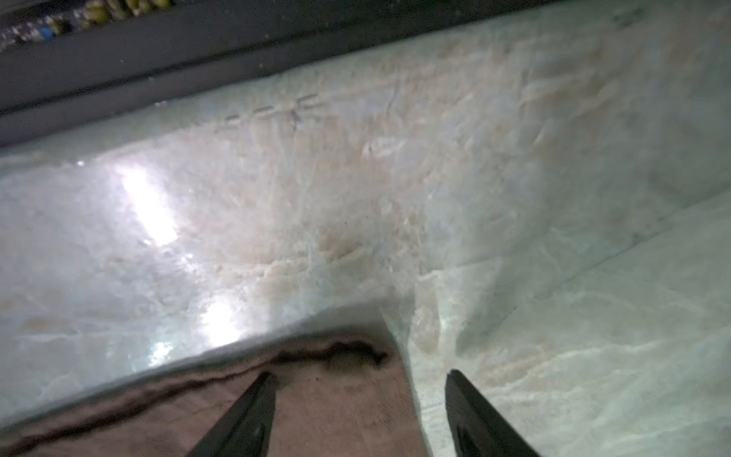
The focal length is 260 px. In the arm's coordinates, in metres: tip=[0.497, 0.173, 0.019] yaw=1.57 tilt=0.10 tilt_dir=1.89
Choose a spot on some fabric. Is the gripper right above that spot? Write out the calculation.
Fabric: at (343, 411)
Spot straight below the gripper: (357, 375)
Offset right in the picture ≈ -0.005 m
Offset up in the picture ≈ -0.021 m
Picture right, in the arm's axes = (cos(yaw), sin(yaw)) = (cos(1.57), sin(1.57)) = (0.001, 1.000)
Picture up, in the arm's axes = (-sin(yaw), cos(yaw)) = (-1.000, 0.001)
Move = offset right × picture right + offset up × picture up = -0.005 × (0.001, 1.000) + (-0.021) × (-1.000, 0.001) = (0.021, -0.005) m
Goal = tip + move = (0.497, 0.173) + (0.021, -0.005) = (0.518, 0.168) m
Length of the move = √(0.021² + (-0.005)²) = 0.022 m
Lined up (within 0.02 m)? 0.022 ≥ 0.02, so no
